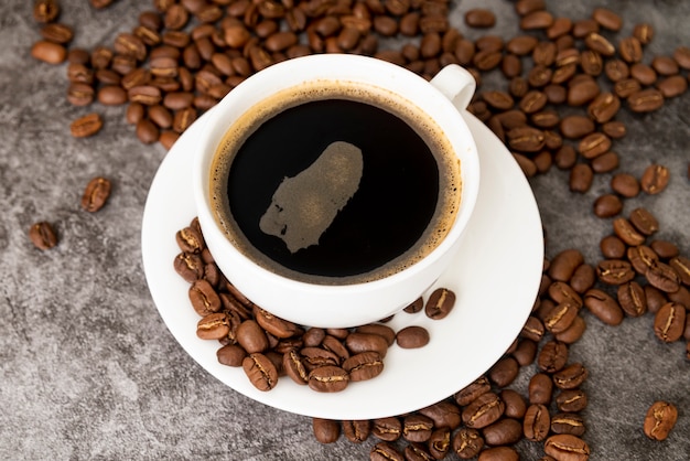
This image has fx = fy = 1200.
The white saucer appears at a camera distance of 40 cm.
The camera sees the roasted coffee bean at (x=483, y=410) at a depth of 43 cm.
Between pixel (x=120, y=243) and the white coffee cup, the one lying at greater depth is pixel (x=120, y=243).
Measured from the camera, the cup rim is 41 cm away.
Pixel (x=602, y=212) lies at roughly 48 cm from the camera.
